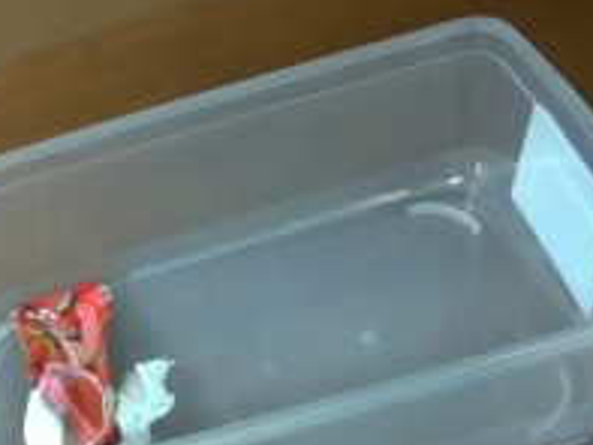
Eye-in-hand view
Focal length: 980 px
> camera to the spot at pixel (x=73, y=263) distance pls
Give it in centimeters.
51.2 centimeters.
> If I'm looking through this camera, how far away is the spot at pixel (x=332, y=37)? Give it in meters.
0.656 meters.
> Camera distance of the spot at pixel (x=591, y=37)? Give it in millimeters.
632 millimeters.
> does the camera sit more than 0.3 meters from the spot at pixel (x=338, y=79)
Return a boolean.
True
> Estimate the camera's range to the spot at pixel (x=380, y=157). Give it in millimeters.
525 millimeters.
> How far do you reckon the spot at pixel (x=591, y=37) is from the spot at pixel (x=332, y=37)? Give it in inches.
5.9 inches.
